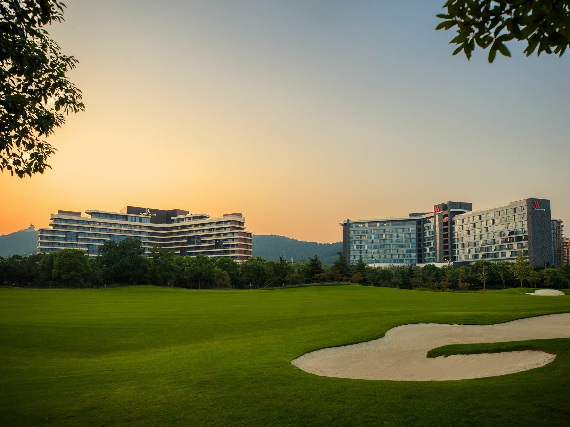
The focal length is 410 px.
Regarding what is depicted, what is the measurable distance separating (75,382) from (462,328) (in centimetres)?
2017

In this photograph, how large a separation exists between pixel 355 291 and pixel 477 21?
67529mm

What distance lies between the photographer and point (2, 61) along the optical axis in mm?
9188

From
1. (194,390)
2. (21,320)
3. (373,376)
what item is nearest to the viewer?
(194,390)

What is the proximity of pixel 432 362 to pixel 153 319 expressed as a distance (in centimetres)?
2361

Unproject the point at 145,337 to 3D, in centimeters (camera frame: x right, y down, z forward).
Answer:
(-854, 760, 2498)

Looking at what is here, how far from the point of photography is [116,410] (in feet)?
31.6

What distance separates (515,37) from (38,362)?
2076cm

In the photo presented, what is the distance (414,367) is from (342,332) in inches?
276

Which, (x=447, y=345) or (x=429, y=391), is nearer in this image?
(x=429, y=391)

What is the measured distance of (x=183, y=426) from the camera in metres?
8.36

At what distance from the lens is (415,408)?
8.83 meters

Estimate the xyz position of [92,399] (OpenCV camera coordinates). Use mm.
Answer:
(-4997, 4860, 10656)

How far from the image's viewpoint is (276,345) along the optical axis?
777 inches

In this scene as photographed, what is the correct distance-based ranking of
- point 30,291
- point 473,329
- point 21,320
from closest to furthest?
point 473,329 → point 21,320 → point 30,291

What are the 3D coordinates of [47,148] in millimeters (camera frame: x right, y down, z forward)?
(-6947, -1911, 11968)

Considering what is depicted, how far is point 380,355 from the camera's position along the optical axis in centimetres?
1792

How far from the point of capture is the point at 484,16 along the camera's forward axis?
18.7 feet

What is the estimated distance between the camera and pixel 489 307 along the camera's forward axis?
40061mm

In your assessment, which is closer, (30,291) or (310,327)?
(310,327)

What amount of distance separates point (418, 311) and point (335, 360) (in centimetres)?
2025

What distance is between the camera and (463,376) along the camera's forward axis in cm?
1396

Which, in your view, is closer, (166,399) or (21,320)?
(166,399)
